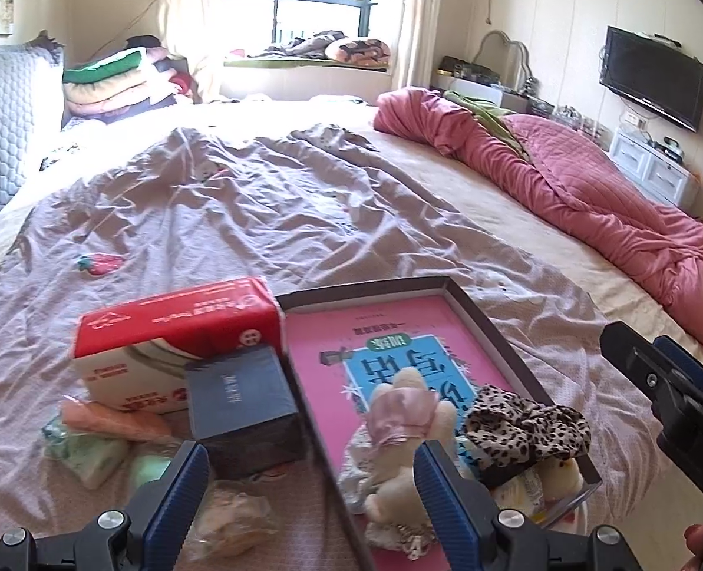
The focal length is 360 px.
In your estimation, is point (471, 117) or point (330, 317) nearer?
point (330, 317)

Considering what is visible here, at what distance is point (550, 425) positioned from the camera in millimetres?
236

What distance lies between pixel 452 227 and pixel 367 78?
280.2cm

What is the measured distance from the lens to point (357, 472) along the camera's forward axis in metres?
0.234

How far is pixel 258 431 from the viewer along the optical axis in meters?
0.225

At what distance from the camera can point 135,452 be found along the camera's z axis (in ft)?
0.745

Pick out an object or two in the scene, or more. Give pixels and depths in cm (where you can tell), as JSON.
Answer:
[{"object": "dark blue box", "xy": [244, 405], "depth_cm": 23.1}, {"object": "pink quilt", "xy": [583, 199], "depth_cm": 75.5}, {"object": "red tissue box", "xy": [177, 340], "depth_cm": 25.3}, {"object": "pink dress", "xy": [403, 415], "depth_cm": 21.7}, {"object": "leopard-print scrunchie", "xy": [524, 429], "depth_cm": 23.7}, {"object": "shallow dark tray", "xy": [507, 340]}]

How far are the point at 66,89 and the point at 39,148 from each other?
1.871ft

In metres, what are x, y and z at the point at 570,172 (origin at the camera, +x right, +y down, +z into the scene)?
(0.598, -0.334, 0.830)

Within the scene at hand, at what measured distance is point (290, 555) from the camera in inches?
7.79

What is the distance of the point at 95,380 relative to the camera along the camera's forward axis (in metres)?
0.229

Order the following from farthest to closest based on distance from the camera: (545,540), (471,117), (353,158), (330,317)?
(471,117) → (353,158) → (330,317) → (545,540)

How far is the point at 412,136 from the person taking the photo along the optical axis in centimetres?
116.2

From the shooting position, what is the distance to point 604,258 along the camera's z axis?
27.87 inches

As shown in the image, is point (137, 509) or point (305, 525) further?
point (305, 525)

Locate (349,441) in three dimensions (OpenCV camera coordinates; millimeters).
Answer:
(0, 126, 276)

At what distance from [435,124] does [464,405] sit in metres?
0.990

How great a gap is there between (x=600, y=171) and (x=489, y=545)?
113.2cm
